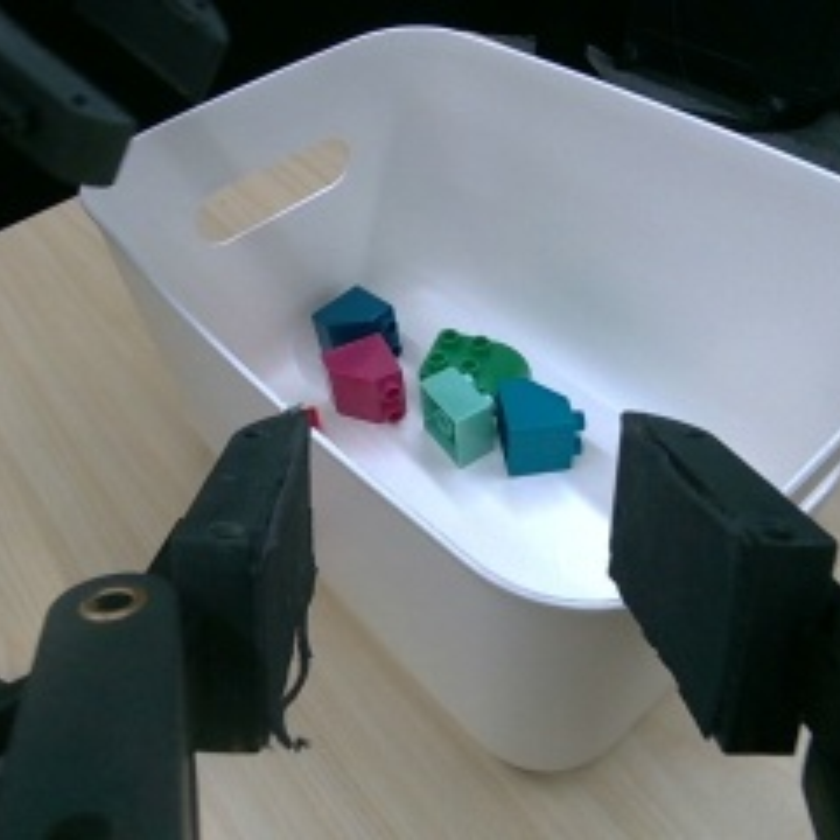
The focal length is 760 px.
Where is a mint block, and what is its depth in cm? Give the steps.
Location: (456, 418)
Edge pixels: (439, 372), (481, 457)
Apparent span = √((481 - 439)² + (457 - 372)²) = 95 px
Physical span ≈ 4.4 cm
Distance from the camera = focal length · physical span / apparent span = 760 · 4.4 / 95 = 35.2 cm
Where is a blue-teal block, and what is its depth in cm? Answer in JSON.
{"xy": [533, 421], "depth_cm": 32.7}
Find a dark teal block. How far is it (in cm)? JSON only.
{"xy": [358, 316], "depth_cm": 37.9}
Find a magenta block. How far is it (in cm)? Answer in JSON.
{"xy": [369, 372], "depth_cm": 35.6}
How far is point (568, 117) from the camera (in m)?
0.307
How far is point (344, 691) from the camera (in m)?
0.296
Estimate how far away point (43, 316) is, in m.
0.461
